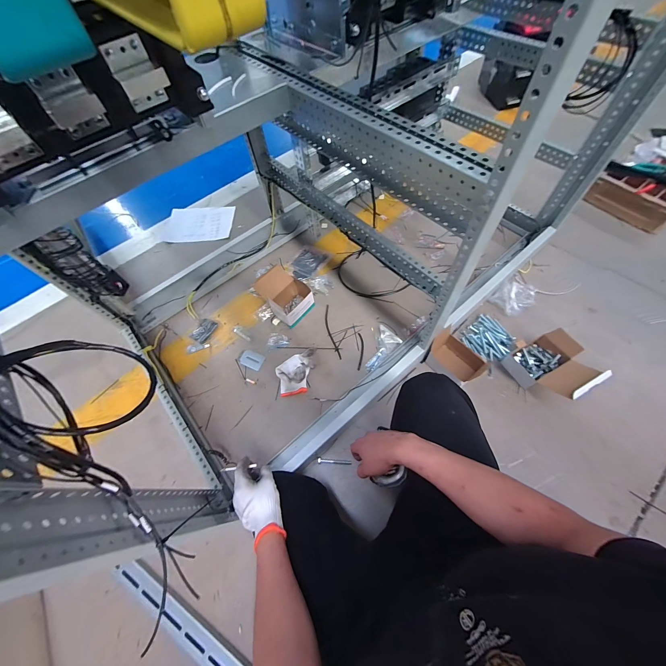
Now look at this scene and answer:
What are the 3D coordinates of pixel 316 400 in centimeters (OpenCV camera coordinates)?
(-5.1, 20.4, 87.2)

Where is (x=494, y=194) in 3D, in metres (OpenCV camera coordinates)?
(0.226, -0.194, 0.403)

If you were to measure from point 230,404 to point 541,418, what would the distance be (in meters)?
0.92

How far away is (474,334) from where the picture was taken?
95.2 cm

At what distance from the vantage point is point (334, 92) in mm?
567

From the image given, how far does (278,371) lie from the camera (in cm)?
91.5

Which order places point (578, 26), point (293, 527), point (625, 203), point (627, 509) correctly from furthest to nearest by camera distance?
point (625, 203) > point (627, 509) > point (293, 527) > point (578, 26)

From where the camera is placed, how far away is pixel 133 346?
2.973ft

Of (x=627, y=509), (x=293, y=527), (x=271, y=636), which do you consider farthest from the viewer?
(x=627, y=509)

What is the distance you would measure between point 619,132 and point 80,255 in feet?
4.80

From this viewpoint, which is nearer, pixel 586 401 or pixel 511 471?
pixel 511 471

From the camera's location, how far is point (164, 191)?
1.43m

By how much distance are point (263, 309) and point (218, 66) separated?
2.113ft

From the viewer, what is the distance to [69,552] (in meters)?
0.28

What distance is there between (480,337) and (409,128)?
67.7cm

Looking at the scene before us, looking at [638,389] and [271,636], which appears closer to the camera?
[271,636]

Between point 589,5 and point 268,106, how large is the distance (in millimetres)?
547

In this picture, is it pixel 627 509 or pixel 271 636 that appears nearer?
pixel 271 636

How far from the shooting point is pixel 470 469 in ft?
1.31

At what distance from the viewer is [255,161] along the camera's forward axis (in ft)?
3.11

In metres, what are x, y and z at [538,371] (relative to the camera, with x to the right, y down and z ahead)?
(0.616, 0.116, 0.862)

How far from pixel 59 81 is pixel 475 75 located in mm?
2172

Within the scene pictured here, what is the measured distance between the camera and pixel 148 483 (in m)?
0.78
